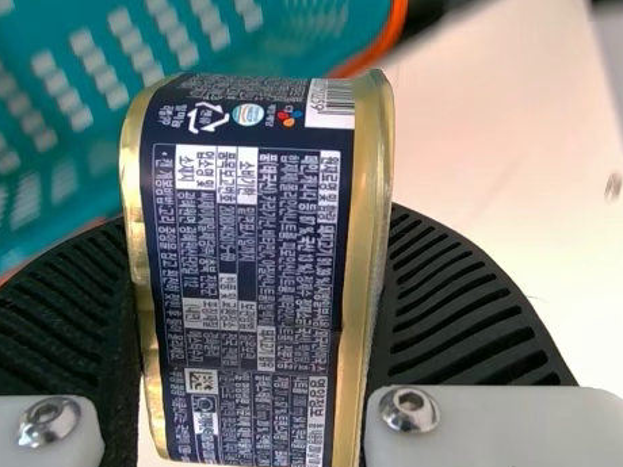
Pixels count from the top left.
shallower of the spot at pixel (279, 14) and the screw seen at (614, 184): the screw seen at (614, 184)
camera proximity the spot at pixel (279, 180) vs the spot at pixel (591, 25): the spot at pixel (279, 180)
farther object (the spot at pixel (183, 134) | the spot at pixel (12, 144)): the spot at pixel (12, 144)
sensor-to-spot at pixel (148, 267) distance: 4.0 in
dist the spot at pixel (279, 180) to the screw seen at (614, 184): 15.4 in
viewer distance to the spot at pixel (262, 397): 4.4 in
